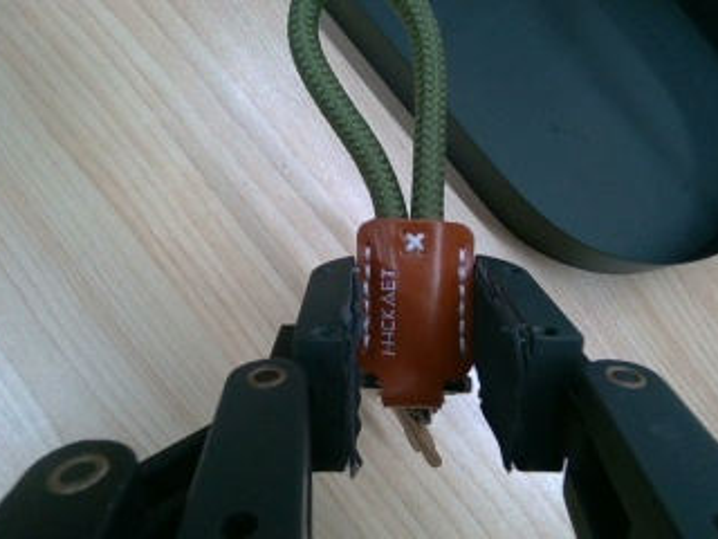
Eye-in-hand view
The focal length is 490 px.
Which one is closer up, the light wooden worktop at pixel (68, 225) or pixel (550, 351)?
pixel (550, 351)

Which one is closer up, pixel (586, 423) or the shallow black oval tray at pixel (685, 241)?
pixel (586, 423)

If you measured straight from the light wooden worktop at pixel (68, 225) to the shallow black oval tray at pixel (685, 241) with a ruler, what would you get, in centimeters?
26.8 centimeters

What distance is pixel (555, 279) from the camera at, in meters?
0.212 meters

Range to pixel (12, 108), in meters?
0.209 meters

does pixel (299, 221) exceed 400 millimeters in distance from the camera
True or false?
false

